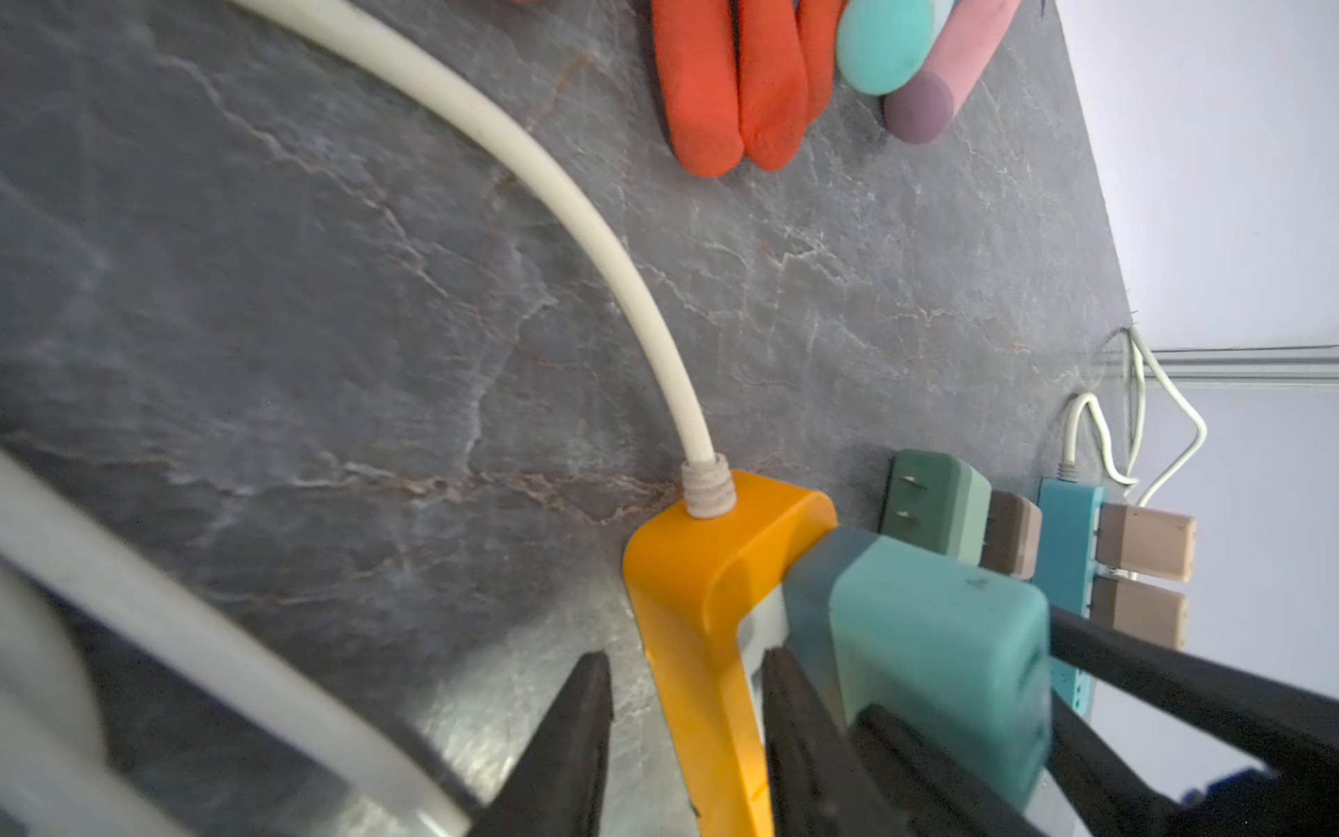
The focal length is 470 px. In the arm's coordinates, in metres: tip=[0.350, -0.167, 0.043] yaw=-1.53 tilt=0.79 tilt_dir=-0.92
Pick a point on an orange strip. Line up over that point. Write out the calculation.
Orange strip: at (695, 566)
Going straight down, the gripper lands at: (595, 626)
Offset right in the image ≈ 0.011 m
Offset up in the image ≈ 0.019 m
Image right, in the arm's axes = (cos(yaw), sin(yaw)) = (cos(-1.53), sin(-1.53)) = (0.041, -0.999)
Image up, in the arm's axes = (-sin(yaw), cos(yaw)) = (0.999, 0.041)
Move = offset right × image right + offset up × image up = 0.011 × (0.041, -0.999) + 0.019 × (0.999, 0.041) = (0.019, -0.010) m
Goal = tip + move = (0.350, -0.167) + (0.019, -0.010) = (0.369, -0.177) m
Length of the move = √(0.019² + (-0.010)²) = 0.021 m
Lined up before moving (within 0.02 m)? 0.021 ≥ 0.02, so no
